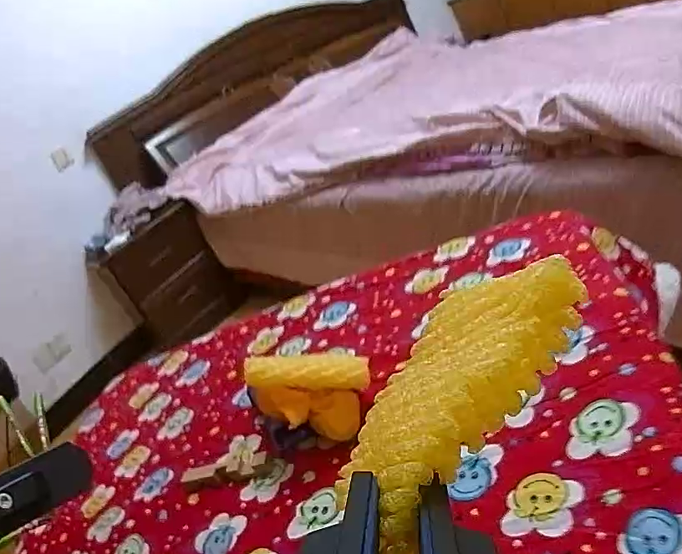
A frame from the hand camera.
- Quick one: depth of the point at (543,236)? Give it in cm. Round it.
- I'd estimate 42 centimetres.
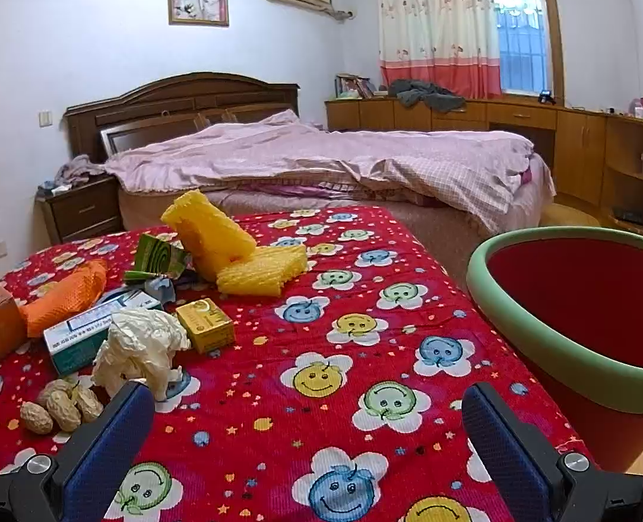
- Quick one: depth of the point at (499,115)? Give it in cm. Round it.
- I'd estimate 268 centimetres.
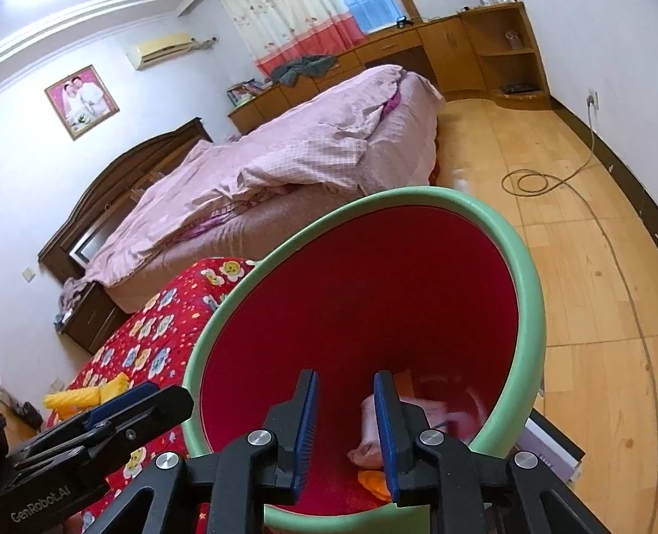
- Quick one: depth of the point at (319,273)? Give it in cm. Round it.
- I'd estimate 28 centimetres.
